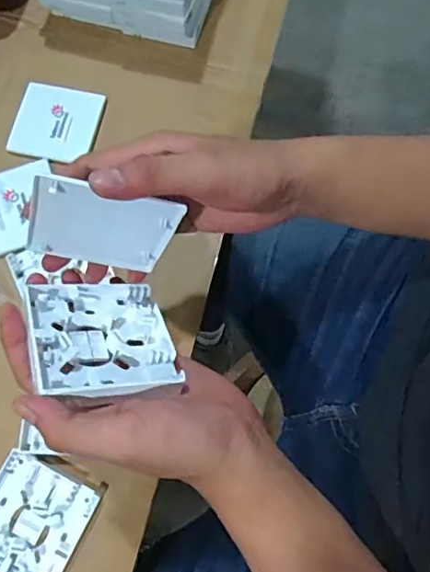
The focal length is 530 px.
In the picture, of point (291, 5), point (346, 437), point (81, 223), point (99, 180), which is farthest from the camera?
point (291, 5)

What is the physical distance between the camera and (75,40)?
56.5cm

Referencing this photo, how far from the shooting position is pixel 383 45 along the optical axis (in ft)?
4.882

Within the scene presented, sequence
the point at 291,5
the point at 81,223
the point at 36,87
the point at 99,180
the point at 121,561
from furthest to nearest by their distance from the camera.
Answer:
1. the point at 291,5
2. the point at 36,87
3. the point at 121,561
4. the point at 81,223
5. the point at 99,180

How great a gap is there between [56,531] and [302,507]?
0.243 m

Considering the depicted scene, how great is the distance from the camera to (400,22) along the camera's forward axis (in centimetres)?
150.3

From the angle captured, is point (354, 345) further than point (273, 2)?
No

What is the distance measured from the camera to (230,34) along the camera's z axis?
0.585 meters

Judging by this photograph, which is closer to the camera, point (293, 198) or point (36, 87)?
point (293, 198)

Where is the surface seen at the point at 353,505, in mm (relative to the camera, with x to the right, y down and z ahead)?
(95, 152, 381)

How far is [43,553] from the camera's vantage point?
1.441 feet

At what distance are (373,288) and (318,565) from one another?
221mm

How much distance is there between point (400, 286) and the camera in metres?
0.429

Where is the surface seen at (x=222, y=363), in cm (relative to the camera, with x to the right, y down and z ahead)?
(0.7, 8.4, 57.9)

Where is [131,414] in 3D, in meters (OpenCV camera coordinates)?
(-0.045, 0.067, 0.279)

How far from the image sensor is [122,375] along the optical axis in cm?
31.9

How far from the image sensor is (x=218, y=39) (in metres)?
0.584

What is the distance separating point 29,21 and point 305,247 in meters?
0.404

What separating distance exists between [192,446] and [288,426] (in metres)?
0.207

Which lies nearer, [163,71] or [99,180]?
[99,180]

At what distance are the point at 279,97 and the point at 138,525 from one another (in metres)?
1.178

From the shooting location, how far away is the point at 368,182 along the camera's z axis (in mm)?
346

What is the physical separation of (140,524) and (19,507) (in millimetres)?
103
